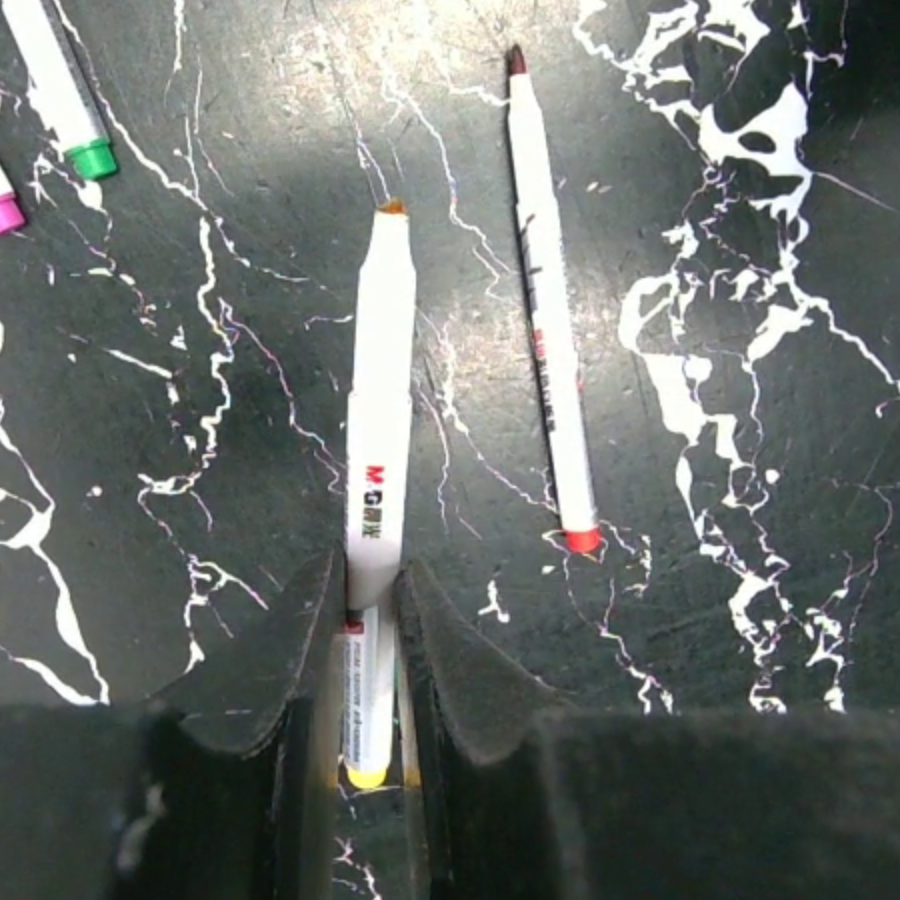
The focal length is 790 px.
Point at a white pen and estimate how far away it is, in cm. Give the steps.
Position in the image: (535, 183)
Endpoints: (516, 46), (581, 550)
Size in the image = √((581 - 516)² + (550 - 46)²) = 508 px
Real size ≈ 13.4 cm
Distance = focal length · real size / size in the image = 790 · 13.4 / 508 = 20.8 cm
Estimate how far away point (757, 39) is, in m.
0.188
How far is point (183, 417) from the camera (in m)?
0.218
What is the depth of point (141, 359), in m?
0.212
